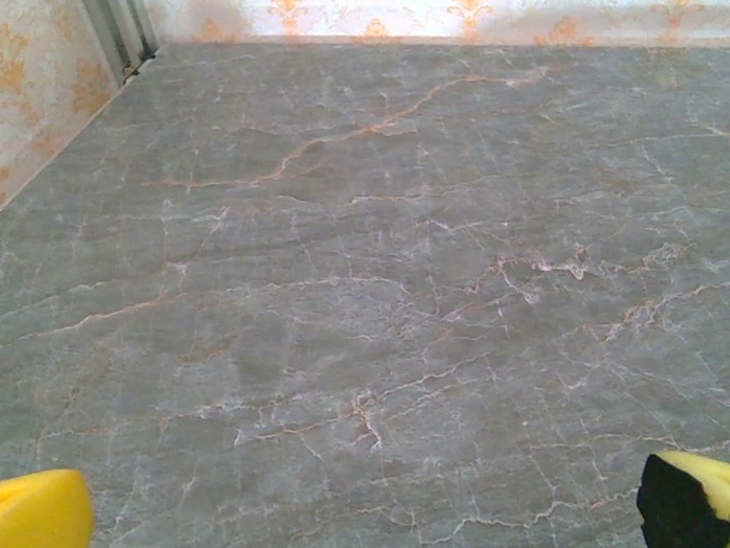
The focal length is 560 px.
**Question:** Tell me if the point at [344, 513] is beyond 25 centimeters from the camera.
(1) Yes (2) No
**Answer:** 2

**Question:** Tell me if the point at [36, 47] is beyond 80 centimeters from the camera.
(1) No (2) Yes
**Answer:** 1

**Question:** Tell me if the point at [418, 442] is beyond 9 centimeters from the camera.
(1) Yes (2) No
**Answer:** 1

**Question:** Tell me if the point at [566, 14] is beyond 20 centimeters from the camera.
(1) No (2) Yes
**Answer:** 2

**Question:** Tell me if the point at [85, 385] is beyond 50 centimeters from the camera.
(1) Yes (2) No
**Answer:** 2

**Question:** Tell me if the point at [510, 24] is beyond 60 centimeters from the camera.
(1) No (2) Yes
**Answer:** 1

